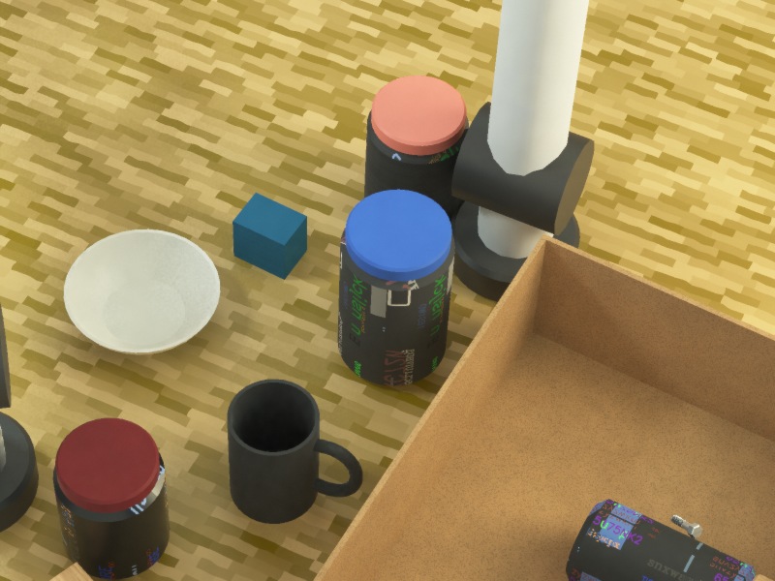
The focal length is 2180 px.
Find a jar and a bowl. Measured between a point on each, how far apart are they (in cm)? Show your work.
Jar: at (394, 287), depth ≈ 159.8 cm
Bowl: at (141, 291), depth ≈ 174.4 cm
Offset in the image plane ≈ 20.1 cm
Depth offset = 174.4 − 159.8 = 14.6 cm
Straight-line distance = √(offset in the image plane² + depth offset²) = √(20.1² + 14.6²) = 24.8 cm
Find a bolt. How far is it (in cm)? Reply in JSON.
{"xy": [690, 528], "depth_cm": 156.4}
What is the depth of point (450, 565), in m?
1.60
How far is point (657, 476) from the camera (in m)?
1.66
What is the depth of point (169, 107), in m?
1.87
